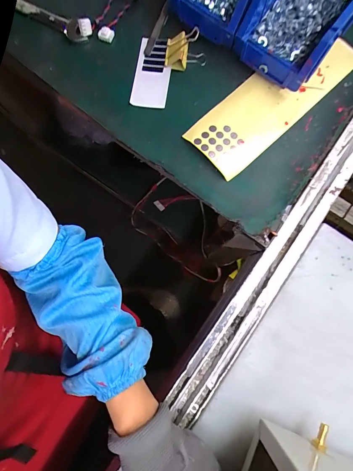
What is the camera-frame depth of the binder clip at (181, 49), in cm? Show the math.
Edge pixels: (184, 30), (184, 71)
True size across the view ≈ 5.0 cm
Size in the image = 71 - 30 = 41 px
Focal length ≈ 280 px
Depth = focal length · true size / size in the image = 280 · 5.0 / 41 = 34.1 cm
